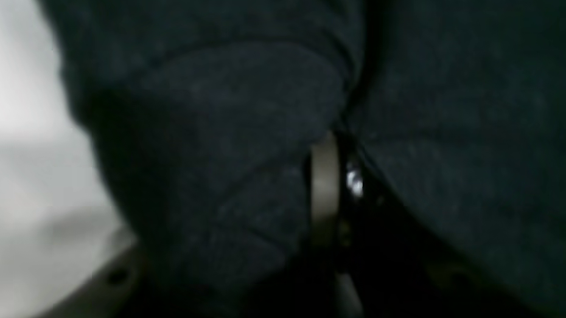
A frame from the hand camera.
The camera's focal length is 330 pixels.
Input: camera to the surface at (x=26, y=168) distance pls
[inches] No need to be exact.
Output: Maybe 4 inches.
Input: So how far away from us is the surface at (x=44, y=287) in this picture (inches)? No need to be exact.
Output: 5 inches, roughly.
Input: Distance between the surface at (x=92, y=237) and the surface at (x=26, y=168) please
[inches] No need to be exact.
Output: Roughly 1 inch.
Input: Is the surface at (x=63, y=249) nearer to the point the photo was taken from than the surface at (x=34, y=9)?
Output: Nope.
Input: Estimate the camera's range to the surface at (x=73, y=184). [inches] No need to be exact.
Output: Close to 4 inches.
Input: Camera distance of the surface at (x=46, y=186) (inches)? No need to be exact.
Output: About 4 inches.
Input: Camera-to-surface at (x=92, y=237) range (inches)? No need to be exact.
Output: Somewhere near 5 inches.
